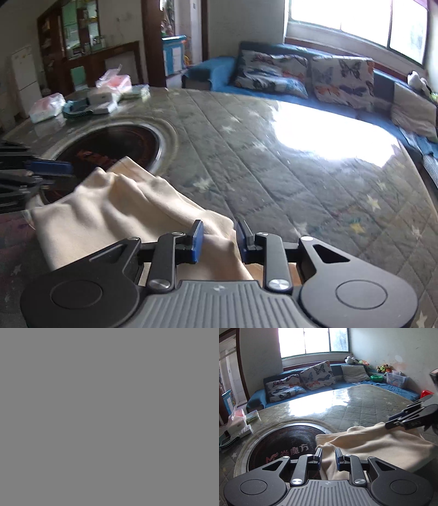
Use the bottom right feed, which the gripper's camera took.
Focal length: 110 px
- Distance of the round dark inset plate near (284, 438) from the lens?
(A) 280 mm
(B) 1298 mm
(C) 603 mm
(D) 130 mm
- A
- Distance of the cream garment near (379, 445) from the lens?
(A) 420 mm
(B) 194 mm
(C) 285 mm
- B
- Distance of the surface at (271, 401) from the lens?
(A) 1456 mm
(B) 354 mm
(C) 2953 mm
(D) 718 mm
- A
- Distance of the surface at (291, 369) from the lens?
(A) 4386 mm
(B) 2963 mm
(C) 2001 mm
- C
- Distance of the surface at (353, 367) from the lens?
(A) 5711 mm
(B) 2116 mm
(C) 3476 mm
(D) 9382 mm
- B
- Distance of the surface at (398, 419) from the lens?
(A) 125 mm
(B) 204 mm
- B
